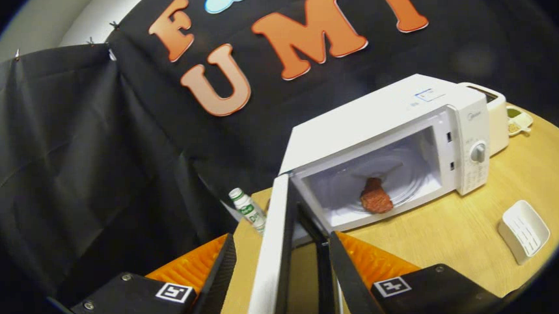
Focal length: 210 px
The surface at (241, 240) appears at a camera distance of 625mm.
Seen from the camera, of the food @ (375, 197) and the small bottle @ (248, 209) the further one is the small bottle.
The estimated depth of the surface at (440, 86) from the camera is 331mm.
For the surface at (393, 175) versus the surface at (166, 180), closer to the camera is the surface at (393, 175).
